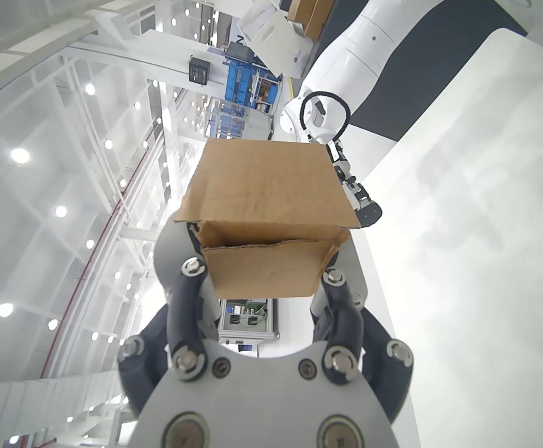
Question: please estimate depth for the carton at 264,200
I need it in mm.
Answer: The camera is 97 mm from the carton at 264,200.

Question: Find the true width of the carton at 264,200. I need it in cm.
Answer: Best guess: 8.4 cm.

